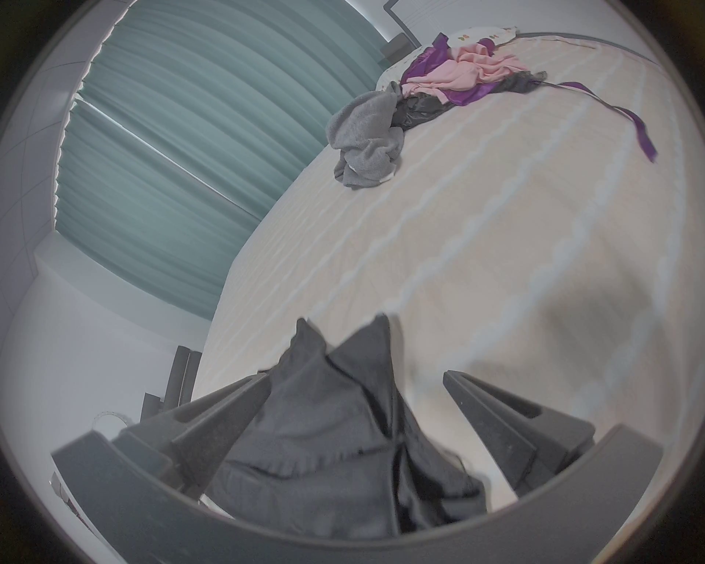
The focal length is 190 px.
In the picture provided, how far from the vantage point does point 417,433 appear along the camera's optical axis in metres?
0.105

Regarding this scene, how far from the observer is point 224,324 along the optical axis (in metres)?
0.634

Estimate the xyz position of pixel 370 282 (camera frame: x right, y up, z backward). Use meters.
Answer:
(0.020, -0.001, -0.209)

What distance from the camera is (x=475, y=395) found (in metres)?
0.062

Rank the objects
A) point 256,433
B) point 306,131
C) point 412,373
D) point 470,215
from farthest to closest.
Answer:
point 306,131
point 256,433
point 470,215
point 412,373

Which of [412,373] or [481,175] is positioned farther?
[481,175]

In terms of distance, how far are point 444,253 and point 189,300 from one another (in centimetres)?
269.9

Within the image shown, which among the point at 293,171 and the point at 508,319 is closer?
the point at 508,319

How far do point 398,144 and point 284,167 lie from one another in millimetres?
1279

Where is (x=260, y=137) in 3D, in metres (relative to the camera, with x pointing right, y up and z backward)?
(-0.650, 1.024, -1.074)

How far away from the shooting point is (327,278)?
0.889 feet

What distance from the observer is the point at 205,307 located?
2.029 meters

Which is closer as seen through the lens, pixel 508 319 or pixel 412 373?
pixel 508 319

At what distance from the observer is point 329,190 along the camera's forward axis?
461 millimetres

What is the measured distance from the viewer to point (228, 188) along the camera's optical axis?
4.120ft

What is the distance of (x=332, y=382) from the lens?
17.0 cm

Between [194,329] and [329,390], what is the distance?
8.698ft

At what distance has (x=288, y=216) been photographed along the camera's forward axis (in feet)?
2.095

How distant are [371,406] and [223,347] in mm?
576

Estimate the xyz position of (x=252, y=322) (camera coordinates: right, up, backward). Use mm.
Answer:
(-234, -97, -410)

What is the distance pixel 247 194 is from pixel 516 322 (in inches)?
67.54

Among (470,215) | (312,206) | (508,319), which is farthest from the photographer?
(312,206)

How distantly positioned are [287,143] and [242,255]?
866 mm
